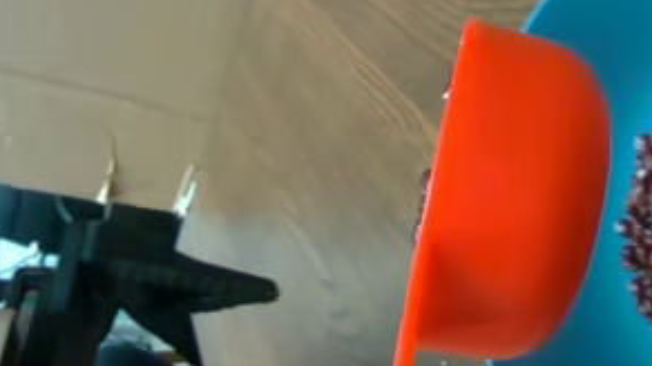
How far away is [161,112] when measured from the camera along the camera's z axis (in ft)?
3.25

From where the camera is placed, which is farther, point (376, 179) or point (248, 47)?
point (248, 47)

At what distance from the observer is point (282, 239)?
2.281 ft

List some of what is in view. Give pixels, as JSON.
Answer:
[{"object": "scoop", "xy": [505, 204]}]

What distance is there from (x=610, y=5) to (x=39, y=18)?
0.81m

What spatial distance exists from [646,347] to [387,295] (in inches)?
10.70

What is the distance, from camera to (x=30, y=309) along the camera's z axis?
29.5cm

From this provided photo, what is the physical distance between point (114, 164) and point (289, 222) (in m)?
0.41

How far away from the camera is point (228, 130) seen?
0.93 meters

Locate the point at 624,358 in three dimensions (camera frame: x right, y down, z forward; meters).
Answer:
(0.101, 0.059, 0.234)

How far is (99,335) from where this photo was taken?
0.33 m

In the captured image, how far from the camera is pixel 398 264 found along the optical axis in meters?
0.49

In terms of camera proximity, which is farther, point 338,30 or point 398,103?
point 338,30

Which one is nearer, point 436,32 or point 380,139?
point 436,32

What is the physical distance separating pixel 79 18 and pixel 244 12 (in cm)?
19.7

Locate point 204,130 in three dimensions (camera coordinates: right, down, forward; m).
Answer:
(-0.161, -0.072, 1.018)

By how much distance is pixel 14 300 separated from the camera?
0.30 m

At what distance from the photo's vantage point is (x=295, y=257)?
2.166ft
